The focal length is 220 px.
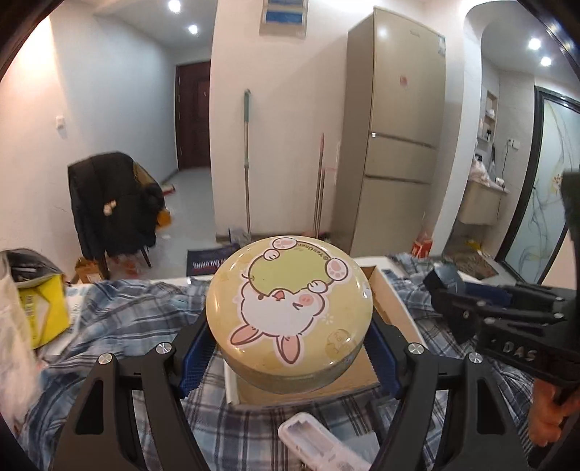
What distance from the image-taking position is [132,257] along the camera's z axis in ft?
4.631

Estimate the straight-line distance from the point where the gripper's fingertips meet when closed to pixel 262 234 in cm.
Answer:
170.9

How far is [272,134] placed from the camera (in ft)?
4.626

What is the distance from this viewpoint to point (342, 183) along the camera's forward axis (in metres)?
1.533

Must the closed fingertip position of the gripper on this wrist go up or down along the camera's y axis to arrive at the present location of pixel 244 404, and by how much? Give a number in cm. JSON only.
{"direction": "down", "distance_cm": 11.9}

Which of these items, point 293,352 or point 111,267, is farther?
point 111,267

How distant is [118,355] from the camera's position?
0.185m

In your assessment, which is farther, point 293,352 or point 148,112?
point 148,112

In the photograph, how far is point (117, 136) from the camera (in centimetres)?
167.4

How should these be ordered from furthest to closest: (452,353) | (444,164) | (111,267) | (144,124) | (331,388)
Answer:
(144,124)
(111,267)
(444,164)
(452,353)
(331,388)

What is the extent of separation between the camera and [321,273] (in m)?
0.091

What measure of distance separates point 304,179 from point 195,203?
5.008ft

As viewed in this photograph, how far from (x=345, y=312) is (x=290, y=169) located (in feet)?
5.208

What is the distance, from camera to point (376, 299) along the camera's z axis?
34.3cm

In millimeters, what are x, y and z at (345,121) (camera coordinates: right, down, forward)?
(390, -861, 1350)

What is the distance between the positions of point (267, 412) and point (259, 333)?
19.7 cm

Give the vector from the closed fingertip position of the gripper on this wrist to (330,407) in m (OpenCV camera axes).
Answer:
(0.047, 0.151, 0.071)

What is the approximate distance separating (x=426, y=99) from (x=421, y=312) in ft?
4.161

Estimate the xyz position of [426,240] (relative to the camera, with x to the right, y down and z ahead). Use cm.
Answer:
(107.7, -3.4, 152.1)

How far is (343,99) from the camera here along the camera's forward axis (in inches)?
51.66

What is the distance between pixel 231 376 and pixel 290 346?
0.173 meters

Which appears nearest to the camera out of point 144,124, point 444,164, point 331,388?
point 331,388

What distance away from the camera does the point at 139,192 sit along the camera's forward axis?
1073 mm

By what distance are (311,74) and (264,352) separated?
1.662 m

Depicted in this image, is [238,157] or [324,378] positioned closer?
[324,378]

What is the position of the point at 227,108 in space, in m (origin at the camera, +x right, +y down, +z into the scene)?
(-0.427, -0.928, 1.272)

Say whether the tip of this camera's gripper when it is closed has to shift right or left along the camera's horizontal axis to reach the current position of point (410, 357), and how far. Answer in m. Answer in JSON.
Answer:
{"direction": "right", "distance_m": 0.045}
